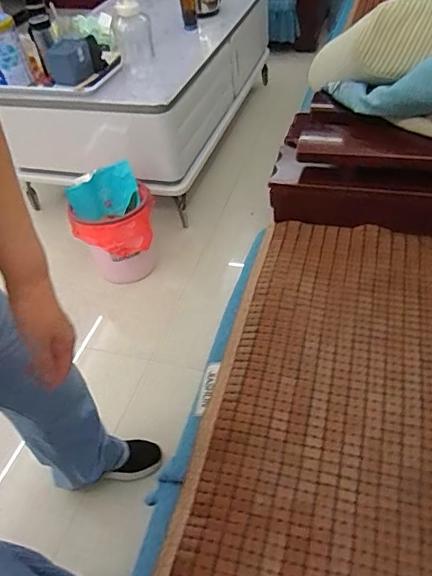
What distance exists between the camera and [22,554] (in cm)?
74.7

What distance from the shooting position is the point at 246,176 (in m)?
2.171

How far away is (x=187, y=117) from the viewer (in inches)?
71.90

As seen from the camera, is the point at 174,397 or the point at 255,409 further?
the point at 174,397

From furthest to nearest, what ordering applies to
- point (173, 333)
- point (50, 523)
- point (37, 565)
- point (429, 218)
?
point (173, 333)
point (50, 523)
point (429, 218)
point (37, 565)

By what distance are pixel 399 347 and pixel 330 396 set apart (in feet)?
0.593

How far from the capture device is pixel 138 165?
1.834m

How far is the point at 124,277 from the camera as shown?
1.842m

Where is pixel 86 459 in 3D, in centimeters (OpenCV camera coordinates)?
(-28.2, 37.5, 97.6)

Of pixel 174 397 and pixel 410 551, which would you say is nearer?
pixel 410 551

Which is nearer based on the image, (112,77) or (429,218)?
(429,218)

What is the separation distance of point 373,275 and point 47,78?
163.0 cm

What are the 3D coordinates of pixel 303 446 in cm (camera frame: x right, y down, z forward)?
(14.3, 26.0, 72.2)

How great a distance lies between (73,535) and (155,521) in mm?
599

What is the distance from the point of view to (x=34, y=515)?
1191 millimetres

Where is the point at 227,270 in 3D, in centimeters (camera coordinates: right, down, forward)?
(5.0, -6.9, 189.5)

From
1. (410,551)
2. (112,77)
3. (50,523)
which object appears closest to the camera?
(410,551)

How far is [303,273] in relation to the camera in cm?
101.7

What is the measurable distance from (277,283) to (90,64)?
1.312 meters

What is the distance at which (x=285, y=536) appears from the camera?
2.062 ft

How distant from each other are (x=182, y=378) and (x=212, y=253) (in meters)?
0.707

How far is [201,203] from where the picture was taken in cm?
211.3

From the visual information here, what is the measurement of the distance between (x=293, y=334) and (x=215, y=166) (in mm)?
1527
